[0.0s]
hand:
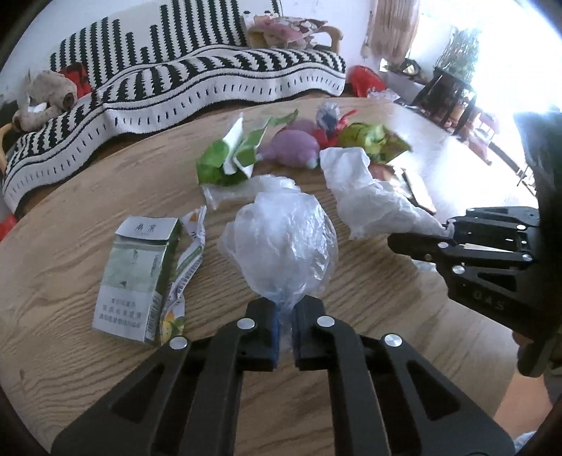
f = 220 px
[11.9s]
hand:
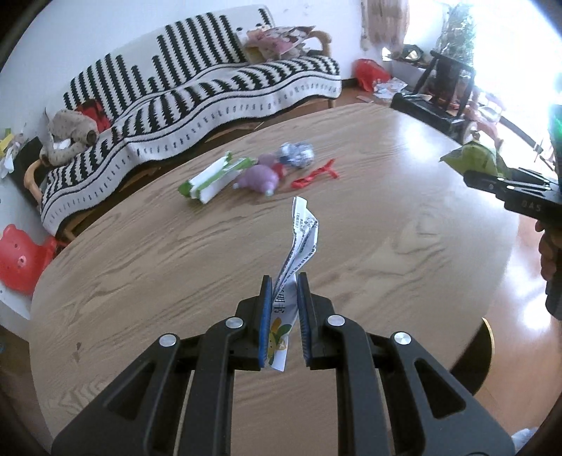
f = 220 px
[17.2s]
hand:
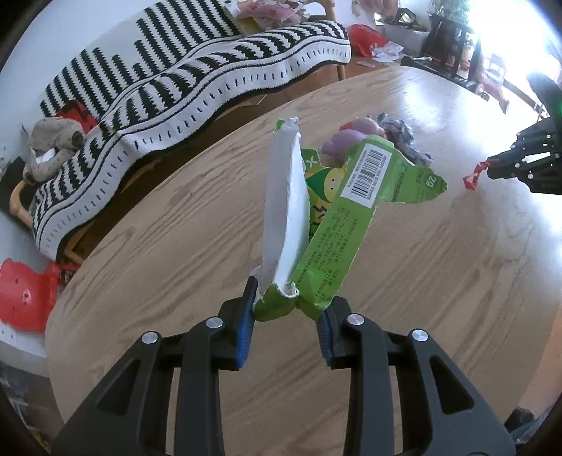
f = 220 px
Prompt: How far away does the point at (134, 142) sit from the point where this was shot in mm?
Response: approx. 525 mm

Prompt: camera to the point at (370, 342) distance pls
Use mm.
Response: approx. 63 mm

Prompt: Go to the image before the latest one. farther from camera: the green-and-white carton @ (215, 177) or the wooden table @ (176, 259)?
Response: the green-and-white carton

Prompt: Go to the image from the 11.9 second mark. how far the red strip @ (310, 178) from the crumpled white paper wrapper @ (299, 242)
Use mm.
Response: approx. 215 mm

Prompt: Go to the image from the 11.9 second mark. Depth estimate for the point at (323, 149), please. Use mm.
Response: approx. 383 mm

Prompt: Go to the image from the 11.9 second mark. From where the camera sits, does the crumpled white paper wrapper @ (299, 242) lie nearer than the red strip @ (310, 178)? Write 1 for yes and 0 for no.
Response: 1

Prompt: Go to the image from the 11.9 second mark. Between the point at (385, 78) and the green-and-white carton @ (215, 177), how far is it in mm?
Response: approx. 2292 mm

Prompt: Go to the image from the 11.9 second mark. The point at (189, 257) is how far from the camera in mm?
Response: approx. 274 mm

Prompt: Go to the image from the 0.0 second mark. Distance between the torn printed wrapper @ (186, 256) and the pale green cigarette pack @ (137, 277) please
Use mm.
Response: approx. 42 mm

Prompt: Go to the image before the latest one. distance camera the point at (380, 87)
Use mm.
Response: approx. 1711 mm

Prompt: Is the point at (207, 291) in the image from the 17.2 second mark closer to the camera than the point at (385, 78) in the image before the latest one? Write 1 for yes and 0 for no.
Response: 1

